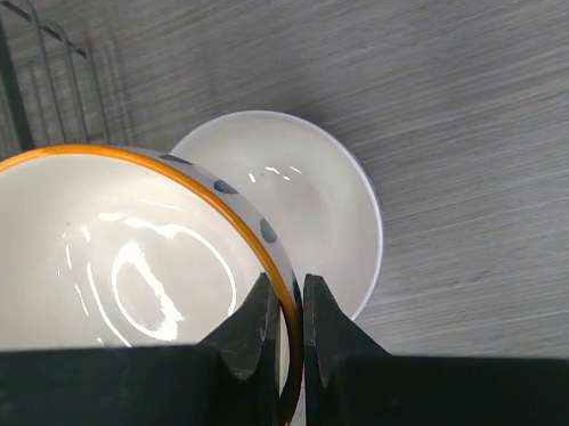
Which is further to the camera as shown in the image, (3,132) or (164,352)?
(3,132)

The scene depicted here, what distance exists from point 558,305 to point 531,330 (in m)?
0.022

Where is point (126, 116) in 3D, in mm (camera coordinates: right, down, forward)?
(-113, -69, 326)

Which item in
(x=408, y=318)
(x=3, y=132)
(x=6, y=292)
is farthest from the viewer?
(x=3, y=132)

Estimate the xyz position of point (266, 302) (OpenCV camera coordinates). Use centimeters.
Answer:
(-0.5, 2.2, 11.1)

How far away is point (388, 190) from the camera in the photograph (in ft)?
0.927

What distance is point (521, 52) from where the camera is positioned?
25.3 cm

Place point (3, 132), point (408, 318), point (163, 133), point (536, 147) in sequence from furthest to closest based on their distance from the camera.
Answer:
point (3, 132)
point (163, 133)
point (408, 318)
point (536, 147)

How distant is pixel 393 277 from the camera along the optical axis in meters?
0.288

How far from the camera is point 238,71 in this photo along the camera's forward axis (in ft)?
0.982

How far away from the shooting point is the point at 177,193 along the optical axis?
152mm

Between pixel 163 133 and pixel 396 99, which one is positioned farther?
pixel 163 133

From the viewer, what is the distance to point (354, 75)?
11.03 inches

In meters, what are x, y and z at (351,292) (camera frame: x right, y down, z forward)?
(0.036, 0.043, 0.239)

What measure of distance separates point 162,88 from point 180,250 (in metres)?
0.187

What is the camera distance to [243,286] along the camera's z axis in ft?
0.517

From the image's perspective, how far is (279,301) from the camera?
119mm

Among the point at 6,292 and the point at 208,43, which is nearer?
the point at 6,292

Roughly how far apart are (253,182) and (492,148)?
14.4 centimetres

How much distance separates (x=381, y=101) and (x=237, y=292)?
0.171 metres

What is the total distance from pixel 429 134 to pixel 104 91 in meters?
0.228

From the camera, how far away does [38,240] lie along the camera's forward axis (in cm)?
15.4

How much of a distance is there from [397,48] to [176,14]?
5.87 inches
